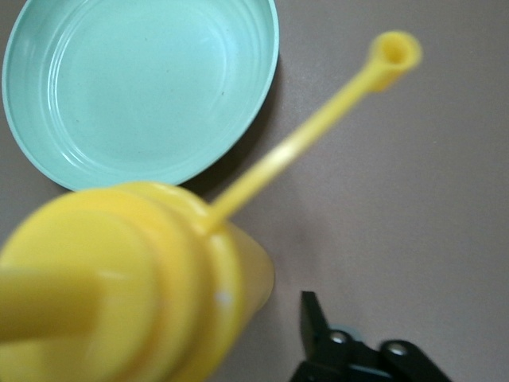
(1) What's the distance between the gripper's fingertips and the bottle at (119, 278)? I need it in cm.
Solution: roughly 11.6 centimetres
